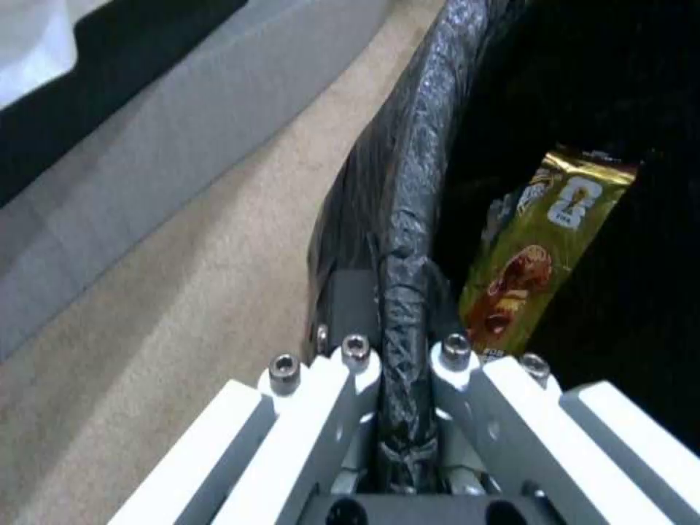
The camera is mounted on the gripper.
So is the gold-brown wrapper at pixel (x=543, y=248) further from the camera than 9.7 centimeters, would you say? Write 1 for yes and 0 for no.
1
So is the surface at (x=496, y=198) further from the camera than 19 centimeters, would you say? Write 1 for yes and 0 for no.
1
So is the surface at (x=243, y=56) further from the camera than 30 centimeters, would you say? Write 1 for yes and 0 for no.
1
